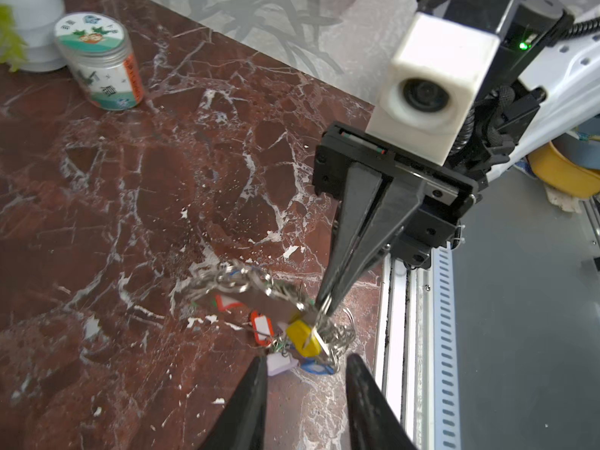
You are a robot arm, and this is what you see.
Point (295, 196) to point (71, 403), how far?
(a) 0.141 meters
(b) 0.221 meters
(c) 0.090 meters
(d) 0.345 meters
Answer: (d)
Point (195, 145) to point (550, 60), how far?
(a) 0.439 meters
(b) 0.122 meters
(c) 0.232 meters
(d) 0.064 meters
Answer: (a)
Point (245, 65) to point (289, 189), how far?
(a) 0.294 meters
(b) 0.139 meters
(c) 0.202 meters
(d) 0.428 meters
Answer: (a)
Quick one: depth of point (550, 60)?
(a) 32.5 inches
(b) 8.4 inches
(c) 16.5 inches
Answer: (b)
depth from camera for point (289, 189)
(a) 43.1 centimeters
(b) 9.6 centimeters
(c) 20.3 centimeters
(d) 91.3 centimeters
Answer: (a)
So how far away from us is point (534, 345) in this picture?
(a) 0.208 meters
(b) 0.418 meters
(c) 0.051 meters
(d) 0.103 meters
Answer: (b)
